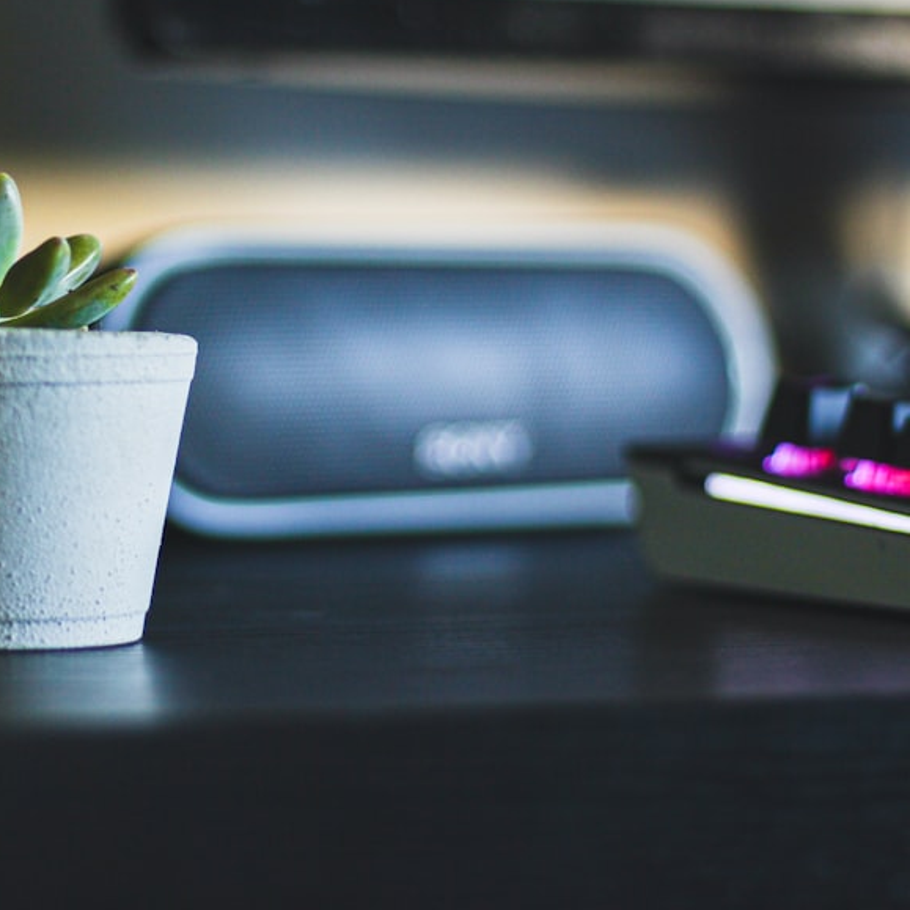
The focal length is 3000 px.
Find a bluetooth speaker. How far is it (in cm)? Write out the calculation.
Location: (443, 374)
Edges: (109, 322), (769, 355)
Size in pixels = √((769 − 109)² + (355 − 322)²) = 661 px
True size ≈ 19.2 cm
Depth = focal length × true size ÷ size in pixels = 3000 × 19.2 ÷ 661 = 87.1 cm
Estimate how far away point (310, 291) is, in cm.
86.1
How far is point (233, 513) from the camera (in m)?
0.817
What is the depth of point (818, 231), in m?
1.094
